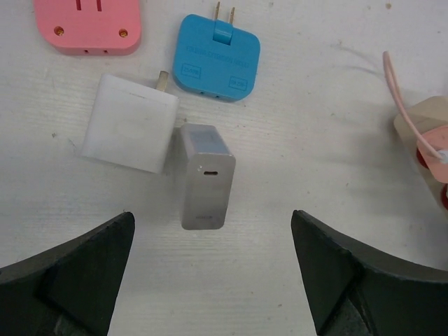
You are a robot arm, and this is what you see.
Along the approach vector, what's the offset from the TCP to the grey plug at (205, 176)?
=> Approx. 19 mm
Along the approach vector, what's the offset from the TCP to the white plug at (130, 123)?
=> Approx. 62 mm
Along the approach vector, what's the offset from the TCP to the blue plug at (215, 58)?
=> Approx. 120 mm
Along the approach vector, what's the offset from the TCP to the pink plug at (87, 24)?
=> Approx. 113 mm
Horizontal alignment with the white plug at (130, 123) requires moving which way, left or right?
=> Left
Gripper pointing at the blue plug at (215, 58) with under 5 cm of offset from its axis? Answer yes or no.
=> Yes
